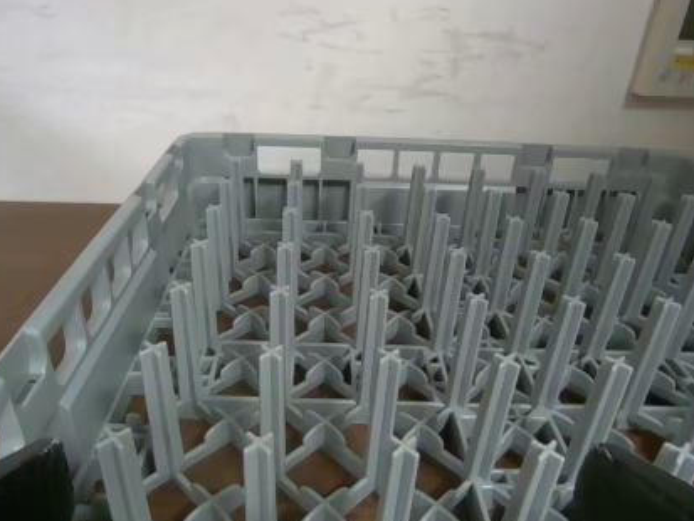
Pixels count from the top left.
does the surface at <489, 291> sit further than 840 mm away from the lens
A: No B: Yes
A
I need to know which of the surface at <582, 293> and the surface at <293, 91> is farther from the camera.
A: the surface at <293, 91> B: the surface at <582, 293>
A
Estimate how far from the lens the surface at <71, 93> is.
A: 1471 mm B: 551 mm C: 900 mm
B
